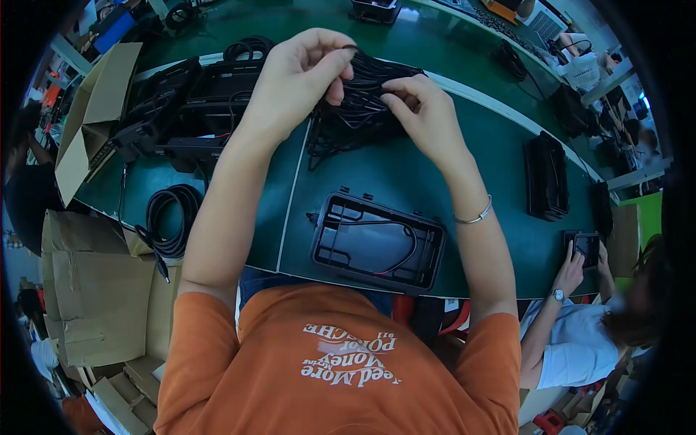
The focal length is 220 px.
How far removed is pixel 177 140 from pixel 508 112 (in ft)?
2.138

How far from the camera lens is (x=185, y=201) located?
32.0cm

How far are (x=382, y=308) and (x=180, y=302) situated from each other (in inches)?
17.41

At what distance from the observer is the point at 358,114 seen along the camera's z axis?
32.2 cm

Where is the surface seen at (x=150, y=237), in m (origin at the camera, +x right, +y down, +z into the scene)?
(-0.352, 0.036, 0.298)

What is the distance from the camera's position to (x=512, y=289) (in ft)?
0.754

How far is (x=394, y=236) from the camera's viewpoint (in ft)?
1.032

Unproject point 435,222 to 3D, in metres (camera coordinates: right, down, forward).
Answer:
(0.132, 0.006, 0.289)

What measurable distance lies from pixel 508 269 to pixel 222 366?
35.8 cm

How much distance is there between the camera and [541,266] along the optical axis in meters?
0.339

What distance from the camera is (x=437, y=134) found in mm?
216

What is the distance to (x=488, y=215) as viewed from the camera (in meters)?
0.232

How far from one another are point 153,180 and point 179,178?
0.092 meters

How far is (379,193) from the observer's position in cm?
35.5

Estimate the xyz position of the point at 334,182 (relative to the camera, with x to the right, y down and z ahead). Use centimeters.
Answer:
(-0.9, -5.6, 35.1)

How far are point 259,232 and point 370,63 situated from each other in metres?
0.343

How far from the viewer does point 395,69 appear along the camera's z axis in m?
0.318
